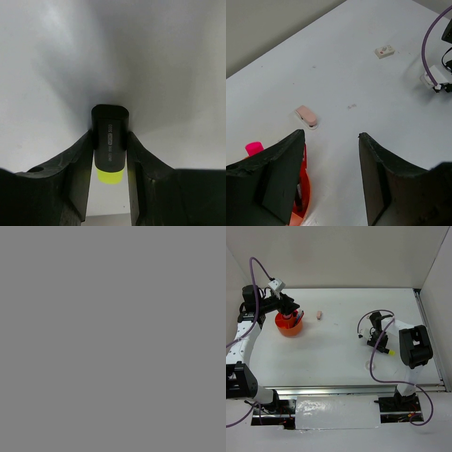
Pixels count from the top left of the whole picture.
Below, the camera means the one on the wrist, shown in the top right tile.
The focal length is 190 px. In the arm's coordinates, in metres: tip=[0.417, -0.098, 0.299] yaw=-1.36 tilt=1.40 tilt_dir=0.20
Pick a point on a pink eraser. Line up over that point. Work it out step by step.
Pink eraser: pixel (306, 116)
Spot straight below the gripper: (328, 187)
Gap right in the image ≈ -0.056 m
Gap up in the image ≈ 0.149 m
Image right, in the arm's axes = (cos(yaw), sin(yaw)) = (cos(-1.36), sin(-1.36)) = (0.209, -0.978)
Image up, in the arm's axes = (-sin(yaw), cos(yaw)) = (0.978, 0.209)
Move = gap right * image right + gap up * image up = -0.056 * (0.209, -0.978) + 0.149 * (0.978, 0.209) = (0.134, 0.086) m
Goal = tip + move = (0.417, -0.098) + (0.134, 0.086) = (0.551, -0.012) m
Distance to move = sqrt(0.134^2 + 0.086^2) = 0.159 m
Already lined up (within 0.02 m)? 0.159 >= 0.02, so no
